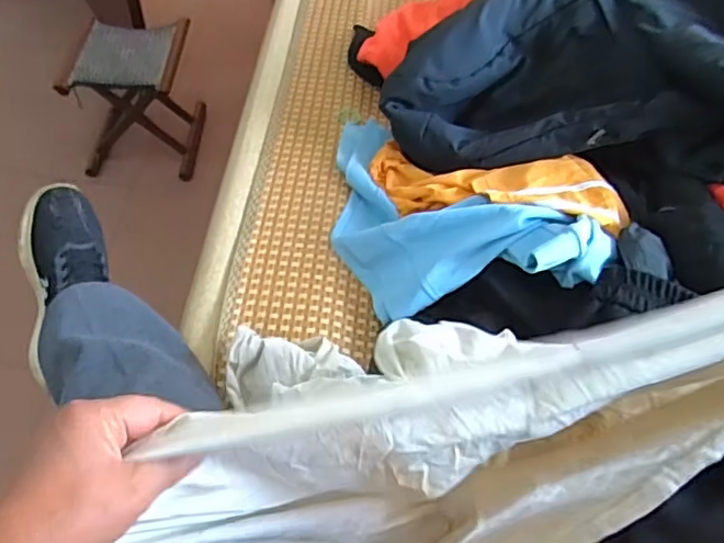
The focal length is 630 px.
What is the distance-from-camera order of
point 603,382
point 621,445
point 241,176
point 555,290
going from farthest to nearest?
point 241,176 > point 555,290 > point 621,445 > point 603,382

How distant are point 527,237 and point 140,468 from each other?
51.9cm

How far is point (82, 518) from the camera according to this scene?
299 millimetres

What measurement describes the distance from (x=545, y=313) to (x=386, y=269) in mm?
198

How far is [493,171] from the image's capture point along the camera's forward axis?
80.3 centimetres

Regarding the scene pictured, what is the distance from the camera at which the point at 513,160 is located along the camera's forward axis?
2.675 feet

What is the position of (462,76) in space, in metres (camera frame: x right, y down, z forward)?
(0.129, -0.253, 0.822)

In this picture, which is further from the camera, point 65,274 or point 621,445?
point 65,274

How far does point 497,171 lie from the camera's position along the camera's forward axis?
0.801 metres

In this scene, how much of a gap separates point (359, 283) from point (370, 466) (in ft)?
1.389

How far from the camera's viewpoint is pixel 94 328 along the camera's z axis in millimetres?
675

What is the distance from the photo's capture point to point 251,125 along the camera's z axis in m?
0.950

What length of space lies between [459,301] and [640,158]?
11.94 inches

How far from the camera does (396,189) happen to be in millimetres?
849

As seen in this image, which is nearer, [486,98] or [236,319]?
[236,319]

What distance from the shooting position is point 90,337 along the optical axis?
0.654 m

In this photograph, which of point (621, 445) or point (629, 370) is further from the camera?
point (621, 445)

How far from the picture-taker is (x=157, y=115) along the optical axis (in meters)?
1.757

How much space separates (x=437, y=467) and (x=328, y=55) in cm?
82.7

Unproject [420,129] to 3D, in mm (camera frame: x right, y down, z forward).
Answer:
(76, -184, 821)

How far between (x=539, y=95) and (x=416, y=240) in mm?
304

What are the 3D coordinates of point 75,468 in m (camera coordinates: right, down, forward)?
(-0.142, 0.097, 0.308)

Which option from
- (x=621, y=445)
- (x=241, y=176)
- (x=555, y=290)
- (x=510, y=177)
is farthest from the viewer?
(x=241, y=176)
